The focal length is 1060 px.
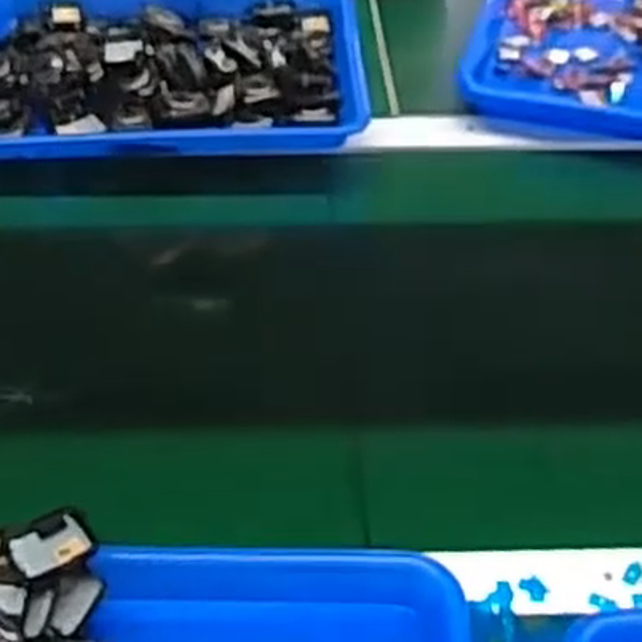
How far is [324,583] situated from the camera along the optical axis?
1.777 ft

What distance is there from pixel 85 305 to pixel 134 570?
53.1 centimetres

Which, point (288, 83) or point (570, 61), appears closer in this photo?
point (288, 83)

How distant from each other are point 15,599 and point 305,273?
0.605 meters

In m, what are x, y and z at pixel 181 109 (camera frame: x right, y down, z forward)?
(-0.108, -0.161, 0.830)

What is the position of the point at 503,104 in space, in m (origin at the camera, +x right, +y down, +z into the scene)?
(0.149, -0.175, 0.901)

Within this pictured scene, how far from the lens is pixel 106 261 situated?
102.9 cm

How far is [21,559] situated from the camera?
0.507 metres

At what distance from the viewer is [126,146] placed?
0.824 m

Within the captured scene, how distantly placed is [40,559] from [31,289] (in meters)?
0.498

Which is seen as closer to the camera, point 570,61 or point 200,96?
point 200,96

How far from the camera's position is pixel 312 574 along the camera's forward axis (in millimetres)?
543

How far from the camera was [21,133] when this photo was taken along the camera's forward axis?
83.0cm

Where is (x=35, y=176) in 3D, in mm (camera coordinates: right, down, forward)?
(-227, -114, 847)

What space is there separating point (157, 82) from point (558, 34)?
0.375m

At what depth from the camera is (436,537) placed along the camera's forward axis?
28.04 inches

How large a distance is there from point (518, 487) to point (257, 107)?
36.2 centimetres

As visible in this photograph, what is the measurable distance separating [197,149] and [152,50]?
9.4 cm

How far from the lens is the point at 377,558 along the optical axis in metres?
0.542

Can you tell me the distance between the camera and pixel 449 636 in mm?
516
